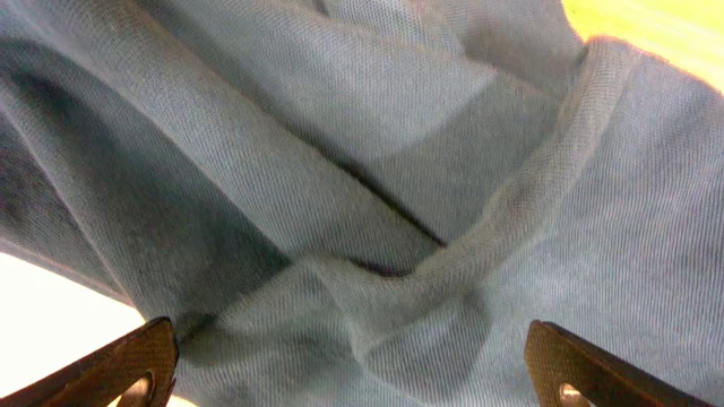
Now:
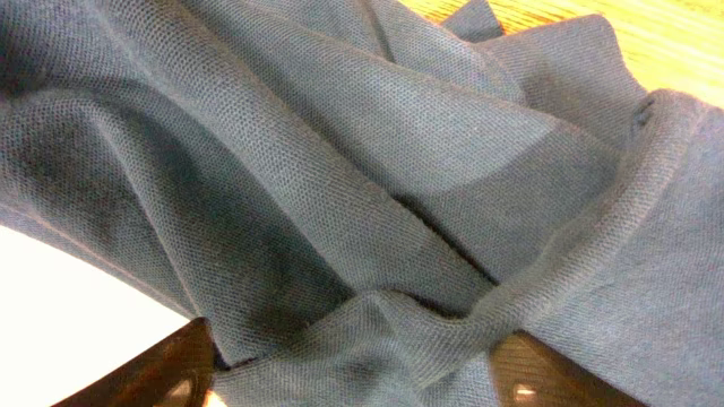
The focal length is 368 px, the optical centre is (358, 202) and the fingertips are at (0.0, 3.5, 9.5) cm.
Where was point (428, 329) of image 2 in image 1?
[367, 291]
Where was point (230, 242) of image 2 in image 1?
[154, 215]
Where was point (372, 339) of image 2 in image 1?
[310, 306]
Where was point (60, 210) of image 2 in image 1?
out of view
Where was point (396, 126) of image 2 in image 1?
[328, 83]
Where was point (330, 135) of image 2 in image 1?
[258, 94]
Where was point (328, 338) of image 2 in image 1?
[264, 309]
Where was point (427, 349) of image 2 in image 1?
[366, 313]
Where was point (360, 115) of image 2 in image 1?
[289, 72]
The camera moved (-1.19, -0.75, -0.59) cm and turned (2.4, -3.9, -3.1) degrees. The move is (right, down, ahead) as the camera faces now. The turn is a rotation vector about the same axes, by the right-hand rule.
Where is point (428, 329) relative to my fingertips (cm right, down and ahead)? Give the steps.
Match in image 1: (367, 291)
Lens distortion: small
Corrected for the turn = (367, 291) rotated by (-2.4, 3.9, 3.1) degrees = (387, 309)
Disparity in x = 387 - 428 = -41 px
Pixels from centre = 387 - 358 = 29 px
Depth = (focal length * move right - pixels from centre * move ahead) / disparity = (368 * (-1.19) - 29 * (-0.59)) / (-41) = (-437.92 - (-17.11)) / (-41) = -420.81 / (-41) = 10.3 cm
Right of the camera = (x - centre x) * depth / focal length = (428 - 358) * 10.3 / 368 = 2.0 cm
Down from the camera = (y - centre y) * depth / focal length = (329 - 202) * 10.3 / 368 = 3.6 cm
From the fingertips = (right, down, depth) - fingertips = (2.0, 3.6, 10.3) - (0.0, 3.5, 9.5) = (2.0, 0.1, 0.8) cm
Between the fingers? maybe
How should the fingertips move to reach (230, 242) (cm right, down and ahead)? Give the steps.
Match in image 1: (154, 215)
Lens distortion: small
Corrected for the turn = (154, 215) rotated by (-2.4, 3.9, 3.1) degrees = (184, 220)
Disparity in x = 184 - 230 = -46 px
Pixels from centre = 184 - 358 = -174 px
Depth = (focal length * move right - pixels from centre * move ahead) / disparity = (368 * (-1.19) - (-174) * (-0.59)) / (-46) = (-437.92 - 102.66) / (-46) = -540.58 / (-46) = 11.8 cm
Right of the camera = (x - centre x) * depth / focal length = (230 - 358) * 11.8 / 368 = -4.1 cm
Down from the camera = (y - centre y) * depth / focal length = (242 - 202) * 11.8 / 368 = 1.3 cm
From the fingertips = (right, down, depth) - fingertips = (-4.1, 1.3, 11.8) - (0.0, 3.5, 9.5) = (-4.1, -2.2, 2.3) cm
Between the fingers? no
